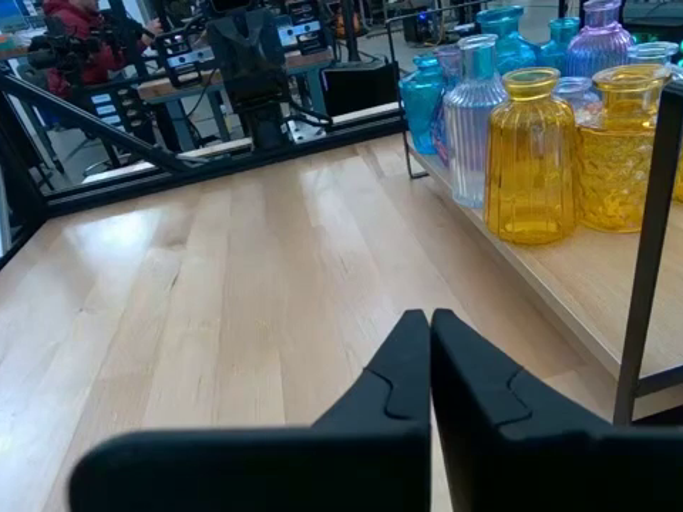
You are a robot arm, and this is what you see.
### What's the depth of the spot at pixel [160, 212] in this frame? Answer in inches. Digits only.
25.4

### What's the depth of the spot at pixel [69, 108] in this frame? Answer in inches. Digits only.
26.9

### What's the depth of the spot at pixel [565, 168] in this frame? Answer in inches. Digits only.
11.6

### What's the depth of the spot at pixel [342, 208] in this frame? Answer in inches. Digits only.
21.2

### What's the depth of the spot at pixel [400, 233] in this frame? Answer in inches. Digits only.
18.0

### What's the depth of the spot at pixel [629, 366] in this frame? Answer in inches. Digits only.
8.0

